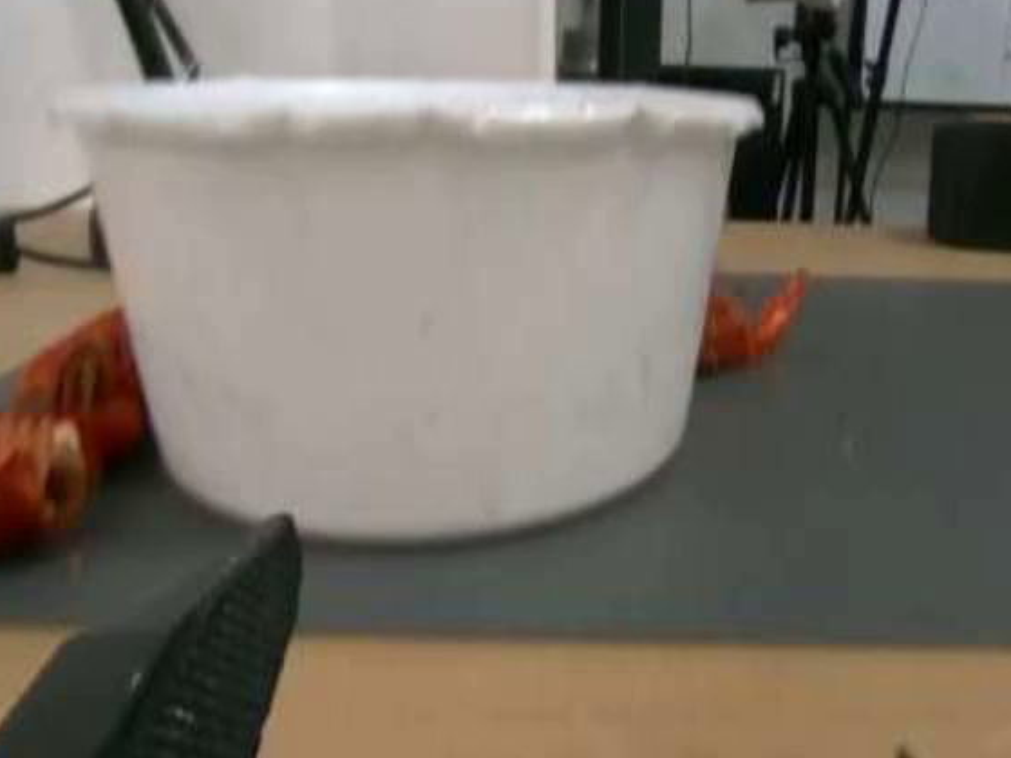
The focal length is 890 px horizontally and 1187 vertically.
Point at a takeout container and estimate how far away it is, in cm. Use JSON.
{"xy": [416, 303], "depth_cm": 22.1}
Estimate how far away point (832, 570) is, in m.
0.244
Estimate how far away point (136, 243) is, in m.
0.236
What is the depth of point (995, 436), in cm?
33.5
